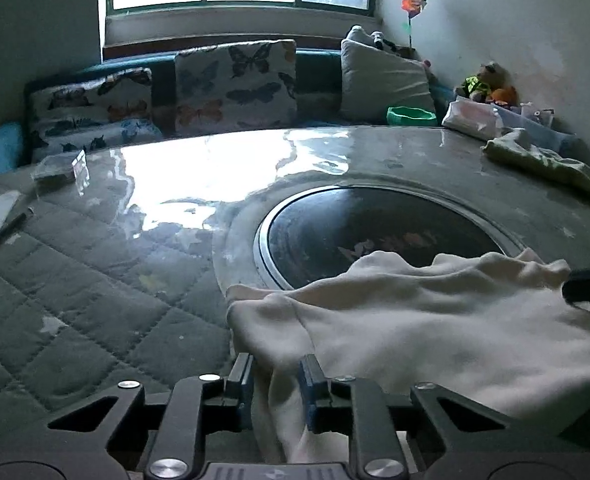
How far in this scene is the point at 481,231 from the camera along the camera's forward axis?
363 mm

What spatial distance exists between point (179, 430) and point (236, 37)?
2.454 meters

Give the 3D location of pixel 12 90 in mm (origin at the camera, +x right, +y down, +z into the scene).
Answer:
(-1429, -814, 1369)

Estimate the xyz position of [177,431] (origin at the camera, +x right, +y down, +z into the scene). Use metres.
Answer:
(-0.025, 0.040, 0.068)

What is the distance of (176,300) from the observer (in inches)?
9.49

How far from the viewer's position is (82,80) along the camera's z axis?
1.463m

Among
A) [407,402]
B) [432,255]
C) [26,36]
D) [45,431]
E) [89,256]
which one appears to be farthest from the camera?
[26,36]

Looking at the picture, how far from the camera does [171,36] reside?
211.3 centimetres

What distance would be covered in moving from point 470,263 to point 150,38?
8.234 ft

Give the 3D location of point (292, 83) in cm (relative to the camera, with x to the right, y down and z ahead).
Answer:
(-0.7, -80.1, 177.6)

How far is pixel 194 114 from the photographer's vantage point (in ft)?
5.463

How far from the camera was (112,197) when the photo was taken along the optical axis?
0.366 metres

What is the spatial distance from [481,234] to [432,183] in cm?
11.5

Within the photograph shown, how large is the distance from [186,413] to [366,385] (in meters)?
0.050

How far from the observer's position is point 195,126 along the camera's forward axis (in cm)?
167.0

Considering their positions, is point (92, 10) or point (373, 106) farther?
point (373, 106)

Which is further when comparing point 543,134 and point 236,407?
point 543,134

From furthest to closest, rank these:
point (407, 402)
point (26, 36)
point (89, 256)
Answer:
point (26, 36) → point (89, 256) → point (407, 402)

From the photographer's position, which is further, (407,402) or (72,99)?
(72,99)

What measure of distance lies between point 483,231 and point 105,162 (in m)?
0.483

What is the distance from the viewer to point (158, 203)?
36.0cm

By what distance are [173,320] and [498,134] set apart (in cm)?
70.4

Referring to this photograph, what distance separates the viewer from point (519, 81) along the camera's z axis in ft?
5.435
